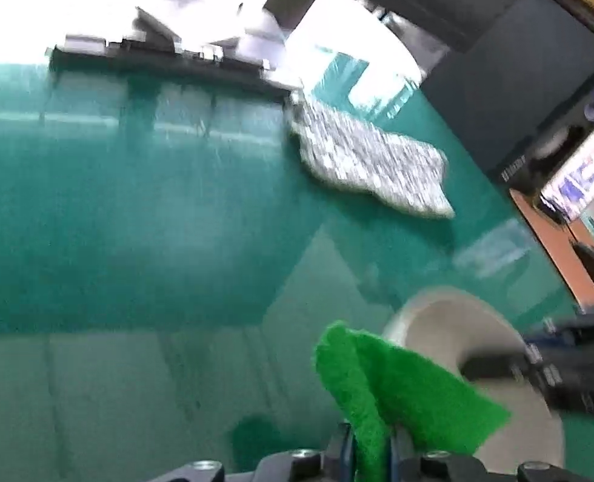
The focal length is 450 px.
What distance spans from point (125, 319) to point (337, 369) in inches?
4.07

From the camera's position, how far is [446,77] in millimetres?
593

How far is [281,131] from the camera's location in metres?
0.357

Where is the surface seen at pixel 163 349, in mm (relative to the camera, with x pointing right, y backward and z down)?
(-61, -192, 46)

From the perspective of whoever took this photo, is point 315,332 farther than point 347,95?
No

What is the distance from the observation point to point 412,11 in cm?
38.7

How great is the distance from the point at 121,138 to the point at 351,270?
0.172 metres

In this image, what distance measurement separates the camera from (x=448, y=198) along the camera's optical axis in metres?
0.430

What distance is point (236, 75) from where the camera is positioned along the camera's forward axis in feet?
1.195

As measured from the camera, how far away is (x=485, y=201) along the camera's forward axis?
482 mm

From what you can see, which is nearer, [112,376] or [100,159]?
[112,376]

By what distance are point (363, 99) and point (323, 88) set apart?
0.184ft

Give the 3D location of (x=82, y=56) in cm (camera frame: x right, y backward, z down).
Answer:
(-16.5, -29.4, -14.5)

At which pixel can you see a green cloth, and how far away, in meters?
(405, 392), 0.144 meters

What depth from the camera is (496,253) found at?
16.24 inches

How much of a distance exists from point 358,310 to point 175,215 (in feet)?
0.399

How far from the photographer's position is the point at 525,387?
0.217 m

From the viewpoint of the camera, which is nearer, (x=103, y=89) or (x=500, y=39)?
(x=103, y=89)
